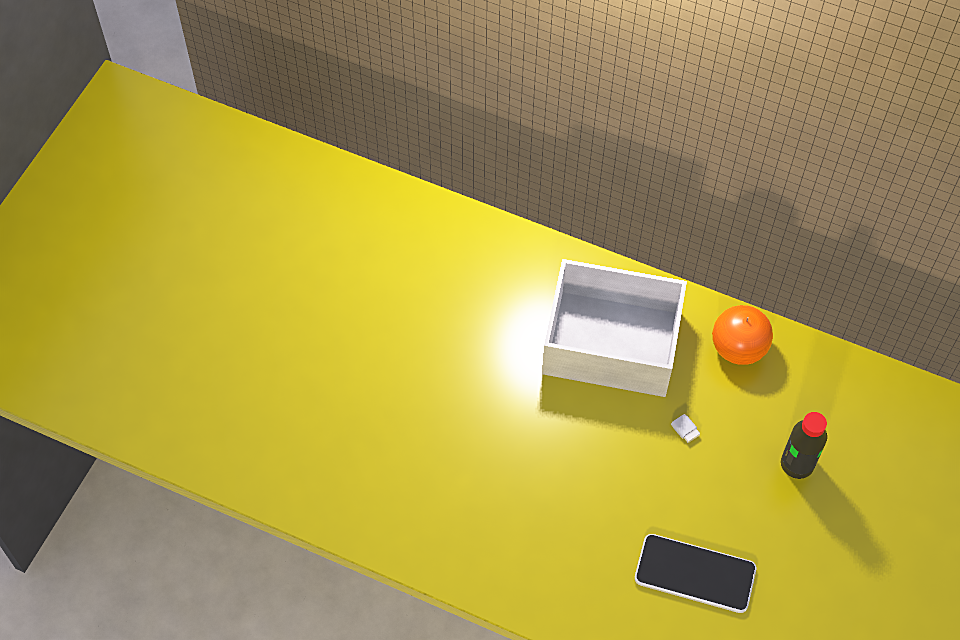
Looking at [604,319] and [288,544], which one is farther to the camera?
[288,544]

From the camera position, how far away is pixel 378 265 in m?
2.312

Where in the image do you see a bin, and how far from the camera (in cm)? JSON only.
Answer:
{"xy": [613, 327], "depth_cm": 225.9}

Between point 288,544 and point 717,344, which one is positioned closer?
point 717,344

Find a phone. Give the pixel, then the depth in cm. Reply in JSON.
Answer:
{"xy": [695, 573], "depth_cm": 207.2}

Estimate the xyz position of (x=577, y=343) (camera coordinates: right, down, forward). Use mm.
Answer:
(138, 33, 2246)

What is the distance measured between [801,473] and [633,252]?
2.273 ft

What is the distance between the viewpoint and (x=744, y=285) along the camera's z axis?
2.661m

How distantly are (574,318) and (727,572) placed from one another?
0.427m

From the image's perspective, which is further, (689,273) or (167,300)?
(689,273)

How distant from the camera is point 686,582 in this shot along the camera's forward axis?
2.065 meters

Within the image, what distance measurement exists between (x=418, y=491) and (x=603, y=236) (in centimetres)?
75.5

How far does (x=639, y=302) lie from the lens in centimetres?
226.8

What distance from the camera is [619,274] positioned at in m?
2.215

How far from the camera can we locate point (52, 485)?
2902mm

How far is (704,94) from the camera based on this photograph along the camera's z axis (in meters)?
2.300

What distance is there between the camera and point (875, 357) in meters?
2.241

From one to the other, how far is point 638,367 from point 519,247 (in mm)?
292

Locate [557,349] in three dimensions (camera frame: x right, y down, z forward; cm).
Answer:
(10.5, 4.0, 215.5)
